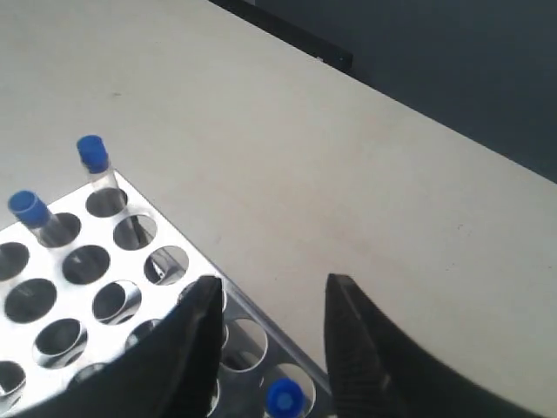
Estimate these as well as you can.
### State how much farther from the camera the spot at pixel 443,349 is than the spot at pixel 231,320. Answer in inches.
3.2

### the spot at pixel 386,174 or the spot at pixel 84,275 nearer to camera
spot at pixel 84,275

### Is the spot at pixel 110,371 at less than 1 inch from the camera?
Nope.

